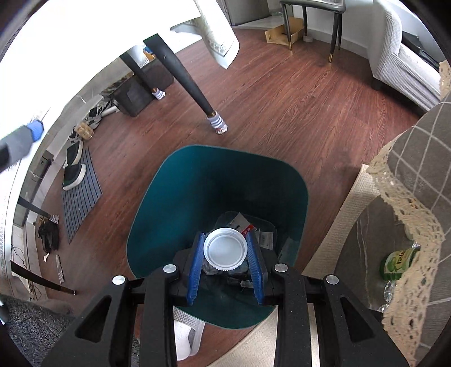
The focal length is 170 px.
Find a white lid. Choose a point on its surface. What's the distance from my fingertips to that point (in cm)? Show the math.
Where the fingertips would meet: at (226, 238), depth ≈ 12.9 cm
White lid: at (225, 249), depth ≈ 12.0 cm
Forward = object depth − fingertip depth = 12.0 − 12.9 = -0.9 cm
Right of the fingertips ≈ -0.1 cm
Down from the fingertips ≈ 0.6 cm
Total distance = √(forward² + right² + down²) = √((-0.9)² + (-0.1)² + 0.6²) = 1.1 cm
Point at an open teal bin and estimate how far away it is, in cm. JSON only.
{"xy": [175, 203], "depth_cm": 31.5}
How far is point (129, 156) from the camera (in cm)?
71.9
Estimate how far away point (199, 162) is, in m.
0.29
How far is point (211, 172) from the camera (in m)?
0.32
